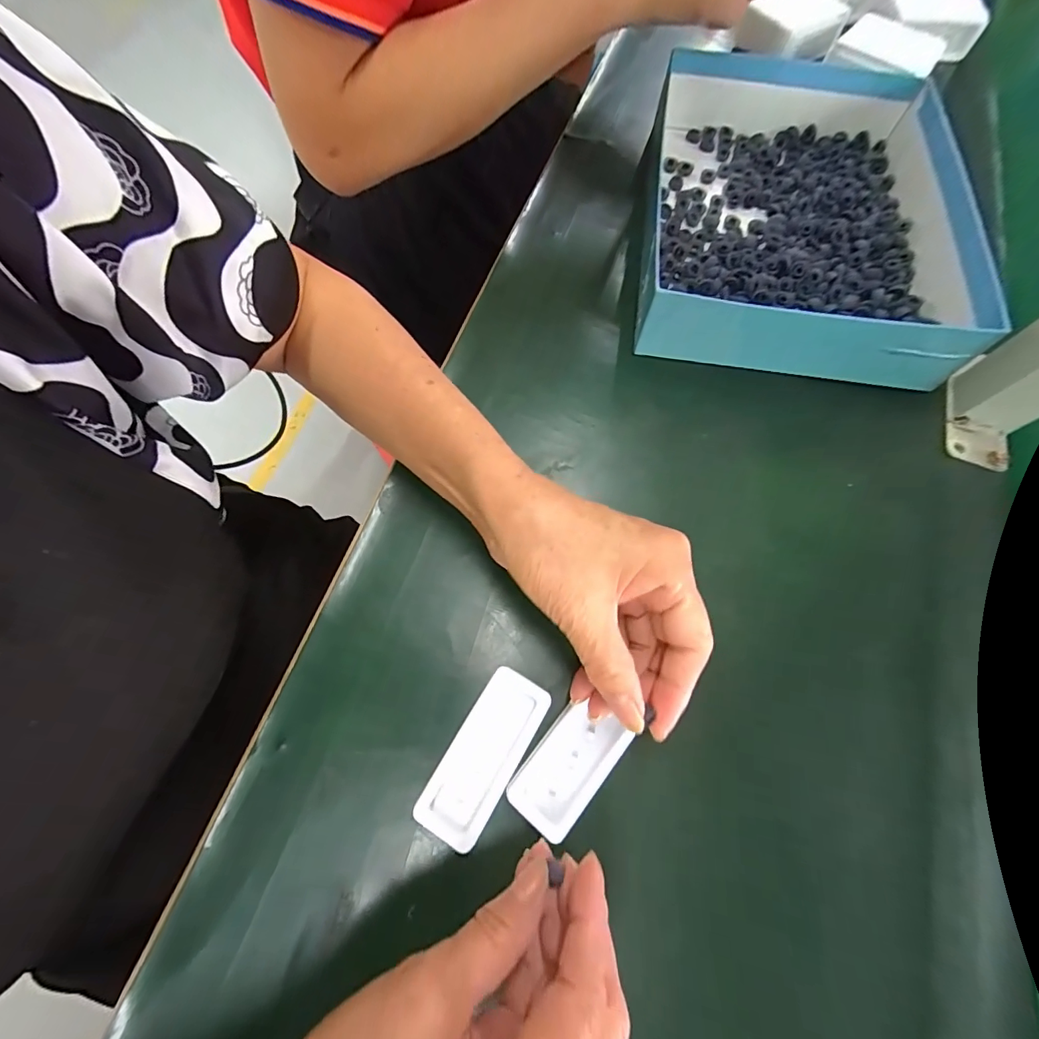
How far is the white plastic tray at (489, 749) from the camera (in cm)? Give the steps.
Opposite edges: (527, 678), (438, 839)
Real span ≈ 9.8 cm
Span in the image = √((527 − 438)² + (839 − 678)²) = 184 px
Focal length ≈ 460 px
Distance = focal length × real span / span in the image = 460 × 9.8 / 184 = 24.5 cm
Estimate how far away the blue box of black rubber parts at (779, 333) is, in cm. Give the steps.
Opposite edges: (636, 312), (1008, 312)
Real span ≈ 29.9 cm
Span in the image = 1008 − 636 = 372 px
Distance = focal length × real span / span in the image = 460 × 29.9 / 372 = 37.0 cm
